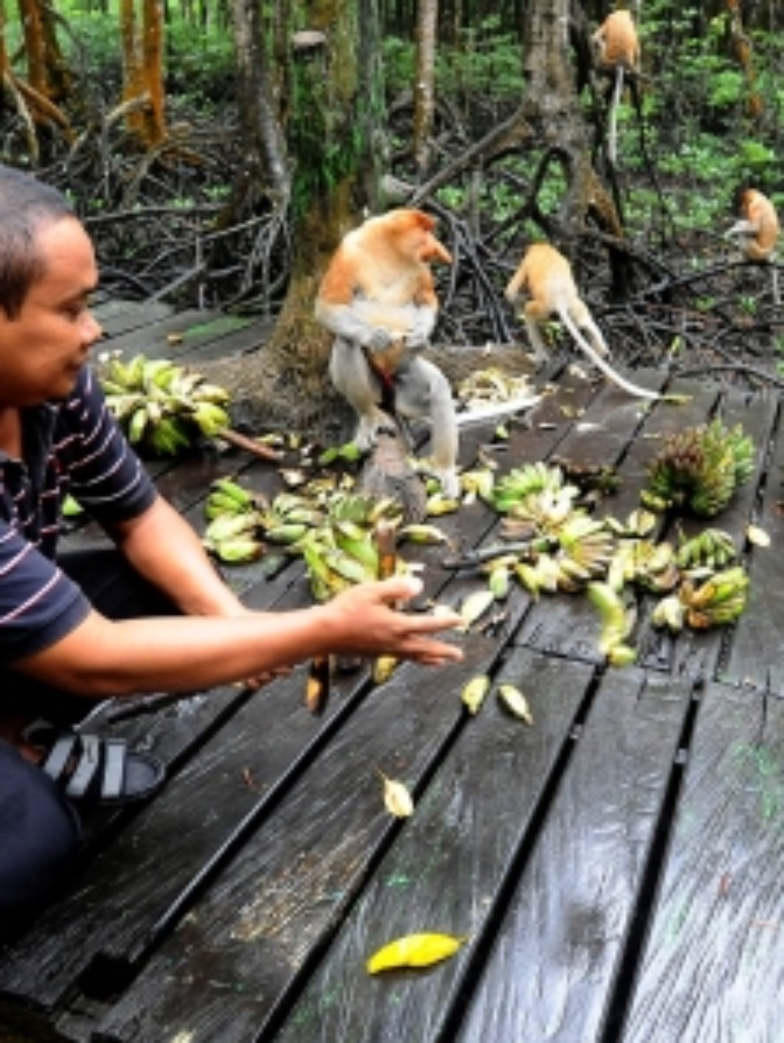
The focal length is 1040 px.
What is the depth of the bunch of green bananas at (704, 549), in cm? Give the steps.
Opposite edges: (677, 550), (739, 550)
Real size: about 18.9 cm
Size in pixels = 739 - 677 = 62 px
Distance = focal length * real size / size in pixels = 1040 * 18.9 / 62 = 317.0 cm
